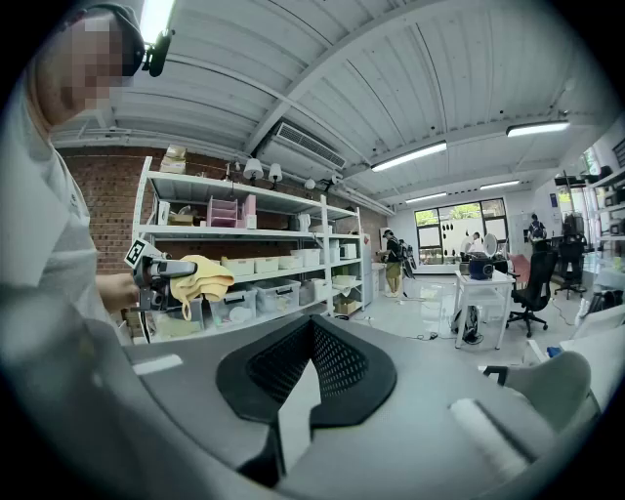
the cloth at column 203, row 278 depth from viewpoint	0.23m
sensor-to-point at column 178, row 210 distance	1.31m
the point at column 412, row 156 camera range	1.79m
